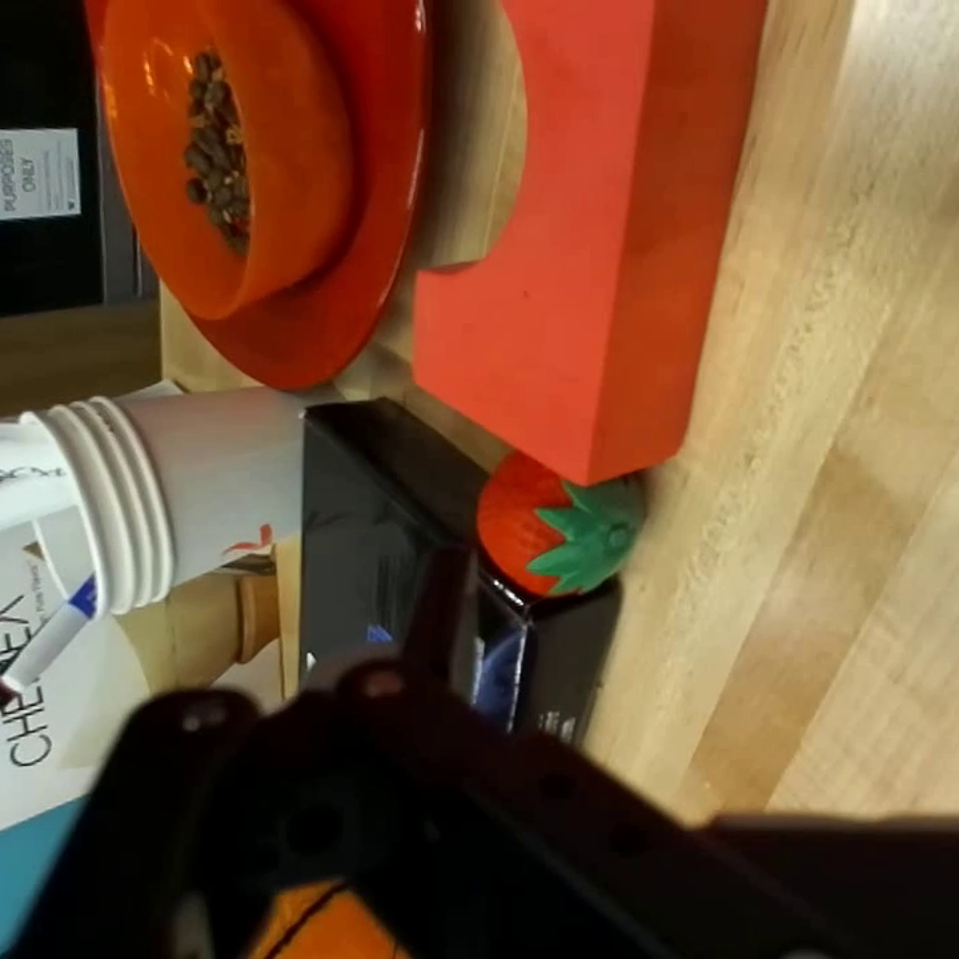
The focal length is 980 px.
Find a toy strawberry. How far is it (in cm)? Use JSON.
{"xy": [557, 528], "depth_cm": 26.5}
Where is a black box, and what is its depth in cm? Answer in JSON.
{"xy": [390, 481], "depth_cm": 33.3}
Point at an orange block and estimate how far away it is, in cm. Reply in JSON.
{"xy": [557, 328], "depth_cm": 24.3}
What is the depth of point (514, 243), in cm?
24.6
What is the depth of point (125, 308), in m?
2.746
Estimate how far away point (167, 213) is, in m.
0.409
